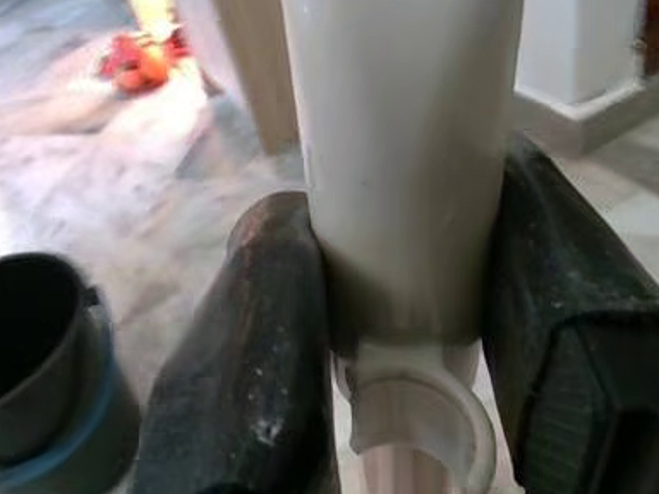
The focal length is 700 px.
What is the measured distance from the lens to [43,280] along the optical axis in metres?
1.007

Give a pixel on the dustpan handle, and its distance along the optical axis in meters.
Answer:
(400,86), 0.063 meters

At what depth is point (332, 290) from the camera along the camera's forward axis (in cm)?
8.1

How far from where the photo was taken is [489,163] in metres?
0.071

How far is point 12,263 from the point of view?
0.999m

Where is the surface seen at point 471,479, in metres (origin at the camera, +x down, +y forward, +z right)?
(0.027, 0.081, 0.016)

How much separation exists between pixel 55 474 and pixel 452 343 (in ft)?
3.128

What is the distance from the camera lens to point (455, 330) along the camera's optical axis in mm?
81

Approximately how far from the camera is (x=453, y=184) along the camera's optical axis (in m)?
0.070

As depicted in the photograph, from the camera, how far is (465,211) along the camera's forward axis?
7.2 centimetres

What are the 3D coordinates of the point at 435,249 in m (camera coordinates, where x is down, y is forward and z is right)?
(0.000, 0.073, 0.011)

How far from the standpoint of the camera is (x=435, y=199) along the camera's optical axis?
0.070m
